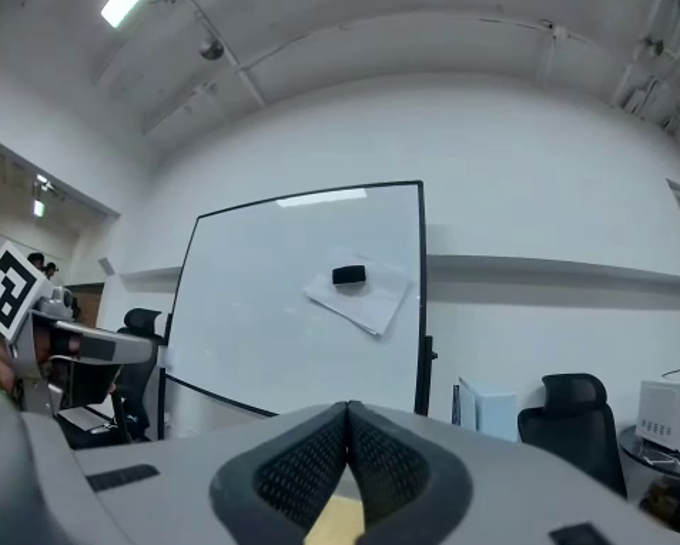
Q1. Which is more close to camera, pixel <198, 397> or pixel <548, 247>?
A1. Pixel <548, 247>.

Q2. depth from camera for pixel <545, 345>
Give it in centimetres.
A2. 65.3 cm.

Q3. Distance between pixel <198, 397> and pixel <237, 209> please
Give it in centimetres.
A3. 112.7 cm.

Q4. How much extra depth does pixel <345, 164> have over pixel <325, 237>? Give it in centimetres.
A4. 32.0 cm.

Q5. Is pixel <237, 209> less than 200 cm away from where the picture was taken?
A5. Yes.

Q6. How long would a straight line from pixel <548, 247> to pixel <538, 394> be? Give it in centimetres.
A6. 61.0 cm.

